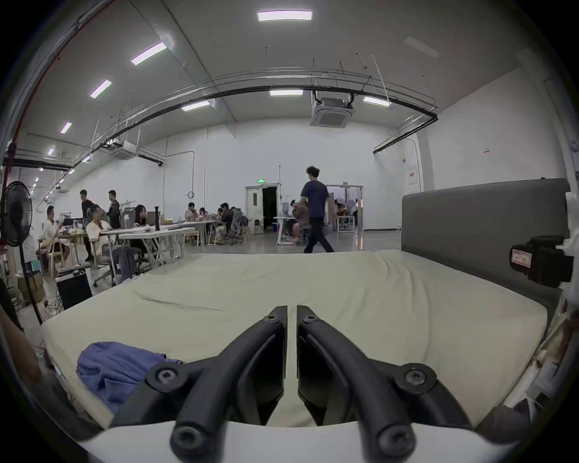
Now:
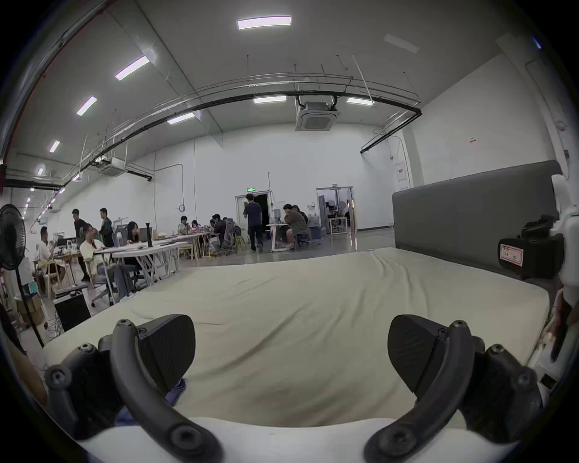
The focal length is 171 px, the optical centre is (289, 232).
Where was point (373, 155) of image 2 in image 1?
[385, 157]
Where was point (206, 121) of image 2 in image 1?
[220, 110]
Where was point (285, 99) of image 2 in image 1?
[301, 93]
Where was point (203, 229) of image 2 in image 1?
[210, 217]
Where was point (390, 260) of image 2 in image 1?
[395, 262]
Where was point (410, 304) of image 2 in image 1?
[412, 307]
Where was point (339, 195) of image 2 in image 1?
[349, 193]
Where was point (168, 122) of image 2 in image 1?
[182, 109]
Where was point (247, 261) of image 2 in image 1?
[252, 252]
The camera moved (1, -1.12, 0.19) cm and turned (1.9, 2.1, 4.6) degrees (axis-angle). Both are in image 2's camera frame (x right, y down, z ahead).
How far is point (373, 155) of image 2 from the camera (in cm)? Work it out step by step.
Match in image 1: (385, 157)
Lens distortion: too large to triangulate
Estimated depth ≈ 723.1 cm
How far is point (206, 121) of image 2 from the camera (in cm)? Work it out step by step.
Match in image 1: (220, 110)
Lens distortion: too large to triangulate
Estimated depth ≈ 494.5 cm
